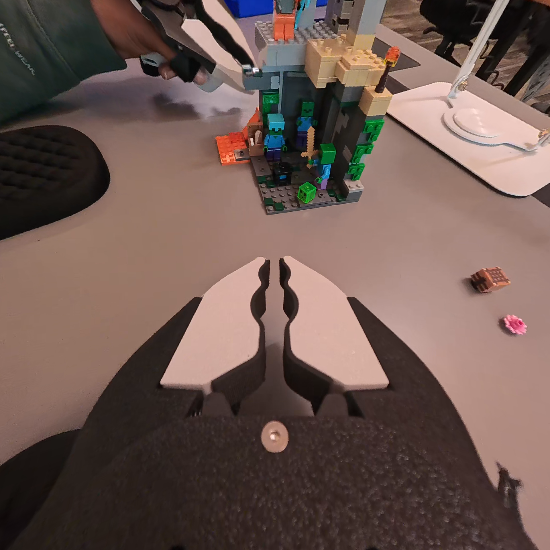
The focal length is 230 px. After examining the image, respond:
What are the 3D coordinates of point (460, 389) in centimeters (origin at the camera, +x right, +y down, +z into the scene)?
(12.6, 7.8, 15.6)

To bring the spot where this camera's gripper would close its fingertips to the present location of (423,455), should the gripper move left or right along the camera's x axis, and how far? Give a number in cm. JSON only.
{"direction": "right", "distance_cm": 3.0}

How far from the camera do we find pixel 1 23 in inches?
8.37

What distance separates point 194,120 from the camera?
29.2cm

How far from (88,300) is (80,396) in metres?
0.07

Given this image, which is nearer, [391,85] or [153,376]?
[153,376]

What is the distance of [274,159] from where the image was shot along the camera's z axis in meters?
0.25

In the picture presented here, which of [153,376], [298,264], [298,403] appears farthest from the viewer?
[298,403]

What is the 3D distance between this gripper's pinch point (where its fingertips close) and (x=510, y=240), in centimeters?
24.3

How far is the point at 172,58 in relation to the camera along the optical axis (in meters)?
0.25

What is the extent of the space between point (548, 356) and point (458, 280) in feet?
0.25

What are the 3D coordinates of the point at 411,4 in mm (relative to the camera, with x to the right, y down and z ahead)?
(1808, -3579, 3056)

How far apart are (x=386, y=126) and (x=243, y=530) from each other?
39.6cm

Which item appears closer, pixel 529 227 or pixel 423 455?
pixel 423 455

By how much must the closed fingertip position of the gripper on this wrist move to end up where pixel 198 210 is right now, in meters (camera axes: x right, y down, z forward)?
(-0.074, -0.053, 0.076)

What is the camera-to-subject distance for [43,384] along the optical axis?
0.472 feet

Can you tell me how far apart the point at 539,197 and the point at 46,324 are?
48.0 centimetres

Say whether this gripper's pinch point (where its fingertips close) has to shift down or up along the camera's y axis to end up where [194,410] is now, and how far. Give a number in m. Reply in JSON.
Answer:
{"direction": "down", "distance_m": 0.044}

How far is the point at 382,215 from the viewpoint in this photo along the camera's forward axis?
0.757 feet

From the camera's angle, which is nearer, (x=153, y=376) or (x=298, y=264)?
(x=153, y=376)

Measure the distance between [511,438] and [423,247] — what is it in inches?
5.72

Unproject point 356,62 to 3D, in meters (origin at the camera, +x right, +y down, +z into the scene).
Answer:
(0.058, -0.150, 0.163)

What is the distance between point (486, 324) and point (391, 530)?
0.20m

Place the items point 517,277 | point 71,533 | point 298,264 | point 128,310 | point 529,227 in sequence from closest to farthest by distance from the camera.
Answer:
1. point 71,533
2. point 298,264
3. point 128,310
4. point 517,277
5. point 529,227

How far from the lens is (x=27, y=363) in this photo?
14.9cm

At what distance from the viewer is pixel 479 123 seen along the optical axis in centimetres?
30.4

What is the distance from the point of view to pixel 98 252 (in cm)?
19.2
